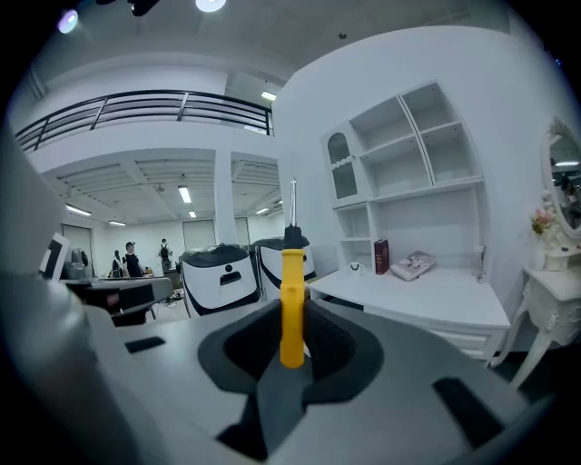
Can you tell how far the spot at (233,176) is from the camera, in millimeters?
2711 mm.

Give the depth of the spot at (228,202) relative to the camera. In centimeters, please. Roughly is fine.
170 cm.

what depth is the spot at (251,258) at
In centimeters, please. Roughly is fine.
154 cm.

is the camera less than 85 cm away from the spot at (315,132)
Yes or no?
No.

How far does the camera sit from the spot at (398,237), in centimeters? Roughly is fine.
90 cm.

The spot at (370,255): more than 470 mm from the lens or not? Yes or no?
Yes.

